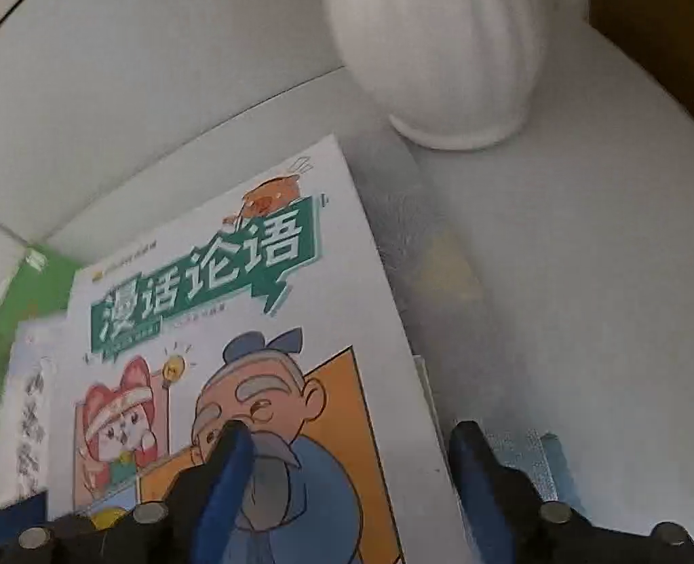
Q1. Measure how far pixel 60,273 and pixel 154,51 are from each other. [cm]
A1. Approximately 18cm

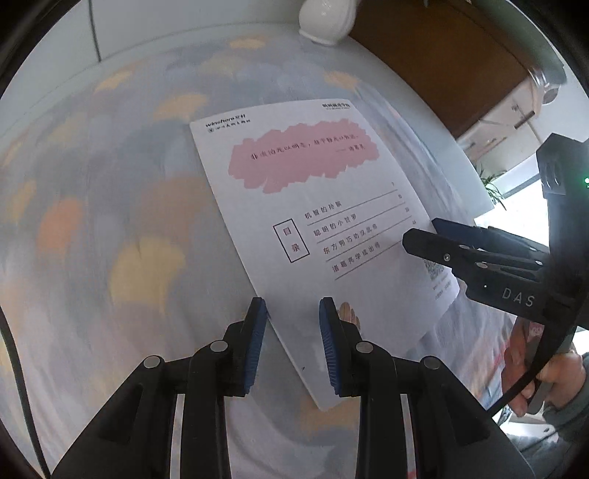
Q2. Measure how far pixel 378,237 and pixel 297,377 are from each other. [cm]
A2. Approximately 11cm

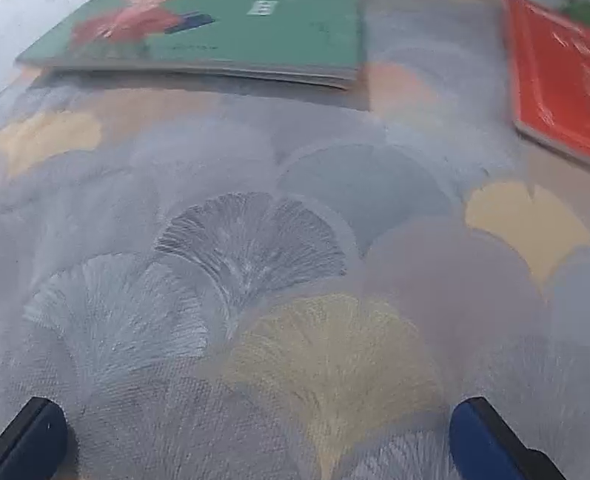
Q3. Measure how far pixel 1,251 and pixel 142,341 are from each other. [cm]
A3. Approximately 7cm

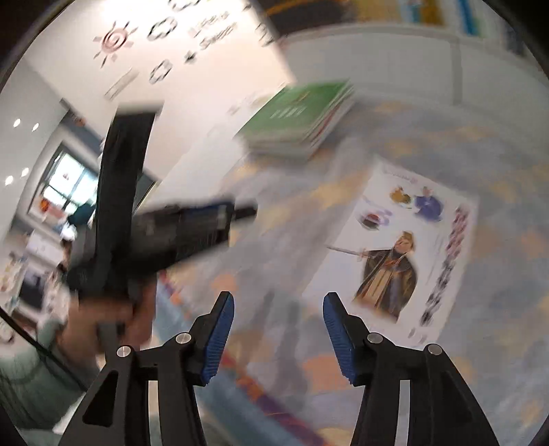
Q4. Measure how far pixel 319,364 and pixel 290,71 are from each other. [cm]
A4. Approximately 72cm

